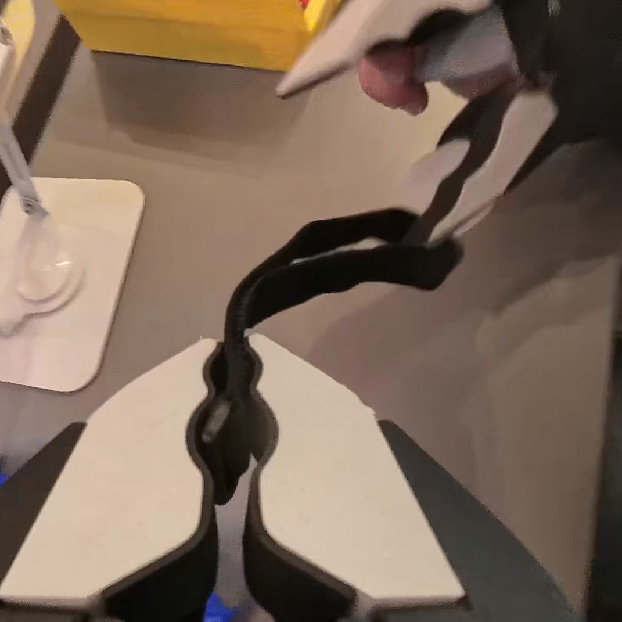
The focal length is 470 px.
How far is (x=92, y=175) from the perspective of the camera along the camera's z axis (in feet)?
1.626

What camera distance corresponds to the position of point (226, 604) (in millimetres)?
321

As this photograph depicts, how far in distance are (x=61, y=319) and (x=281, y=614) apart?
433 millimetres

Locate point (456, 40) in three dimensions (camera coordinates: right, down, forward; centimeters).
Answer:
(6.2, -12.0, 25.2)

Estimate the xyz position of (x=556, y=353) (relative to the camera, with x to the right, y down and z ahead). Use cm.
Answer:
(17.8, 3.8, 38.7)

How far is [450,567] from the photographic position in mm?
66

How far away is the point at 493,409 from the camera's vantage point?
0.373m

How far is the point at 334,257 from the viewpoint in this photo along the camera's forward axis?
19.0 centimetres

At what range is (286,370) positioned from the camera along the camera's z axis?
0.109 metres

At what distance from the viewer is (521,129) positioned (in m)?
0.246

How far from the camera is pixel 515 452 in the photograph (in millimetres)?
359

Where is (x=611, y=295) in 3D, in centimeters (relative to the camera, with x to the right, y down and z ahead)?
(21.9, -0.4, 40.2)

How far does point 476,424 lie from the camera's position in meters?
0.369
